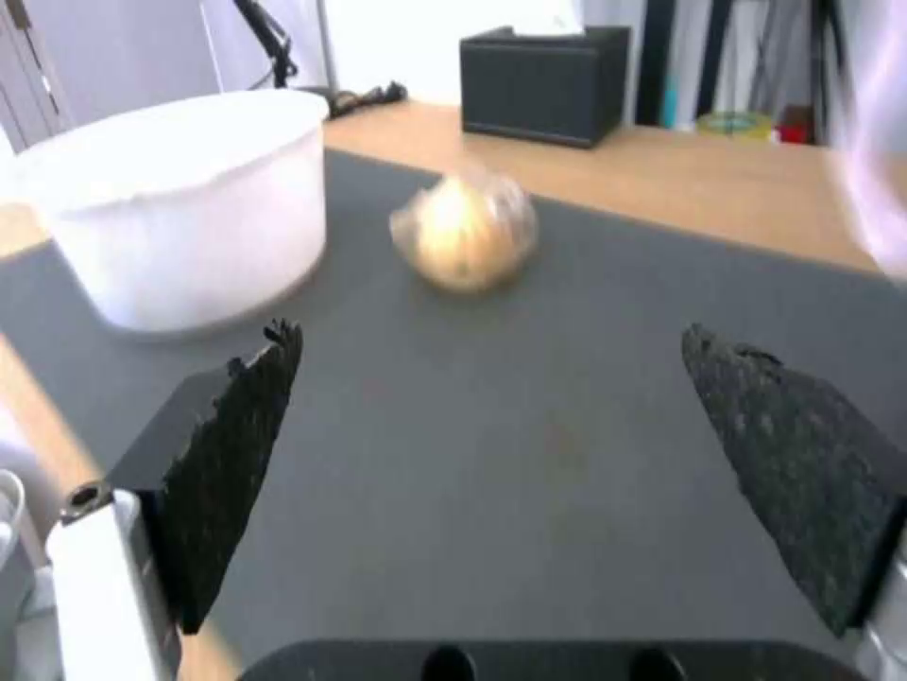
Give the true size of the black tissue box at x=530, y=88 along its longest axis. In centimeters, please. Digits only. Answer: 22.5
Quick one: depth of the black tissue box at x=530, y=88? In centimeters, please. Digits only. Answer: 60.4
